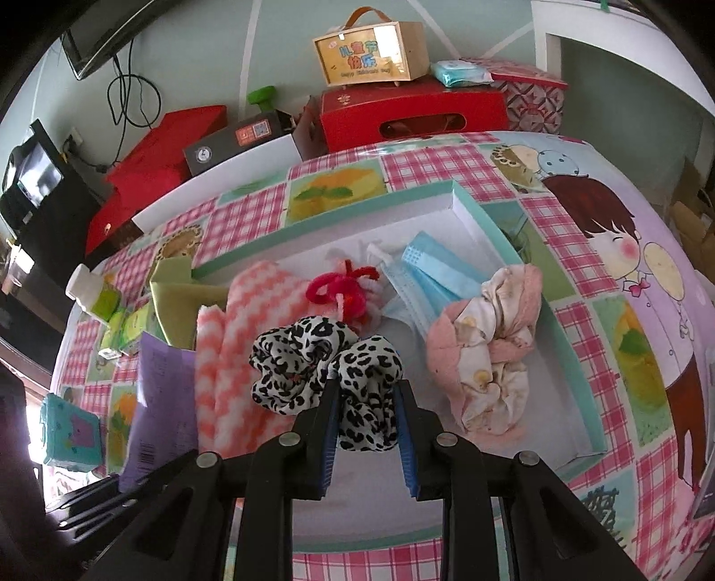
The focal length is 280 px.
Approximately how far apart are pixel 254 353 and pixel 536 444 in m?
0.169

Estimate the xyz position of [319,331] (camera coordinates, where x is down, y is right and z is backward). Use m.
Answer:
(0.008, -0.020, -0.126)

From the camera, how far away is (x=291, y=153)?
1.232ft

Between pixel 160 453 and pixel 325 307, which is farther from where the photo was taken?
pixel 325 307

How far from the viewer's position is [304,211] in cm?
27.8

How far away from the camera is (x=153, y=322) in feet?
0.779

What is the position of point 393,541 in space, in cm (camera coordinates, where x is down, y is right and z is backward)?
(10.8, 1.5, -9.8)

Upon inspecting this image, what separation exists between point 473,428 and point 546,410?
58 millimetres

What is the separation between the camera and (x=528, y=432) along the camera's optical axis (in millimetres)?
126

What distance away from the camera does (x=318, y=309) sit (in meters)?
0.184

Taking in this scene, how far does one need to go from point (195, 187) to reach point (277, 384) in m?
0.454

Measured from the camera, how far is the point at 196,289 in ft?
0.634

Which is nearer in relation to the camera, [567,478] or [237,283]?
[567,478]

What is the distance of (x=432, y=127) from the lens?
14.76 inches

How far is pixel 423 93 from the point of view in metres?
0.343

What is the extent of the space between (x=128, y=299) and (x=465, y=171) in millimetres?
492

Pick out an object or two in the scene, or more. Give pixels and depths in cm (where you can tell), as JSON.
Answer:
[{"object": "yellow gift box", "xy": [371, 49]}, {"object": "pink scrunchie", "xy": [487, 353], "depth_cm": 11.9}, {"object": "leopard-print scrunchie", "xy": [326, 367], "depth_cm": 12.4}, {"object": "red yarn tuft", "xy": [340, 286], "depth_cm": 17.1}, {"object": "pink-and-white striped cloth", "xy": [237, 340], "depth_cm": 15.6}, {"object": "teal pouch", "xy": [72, 434]}]

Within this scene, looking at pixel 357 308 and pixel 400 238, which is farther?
pixel 400 238
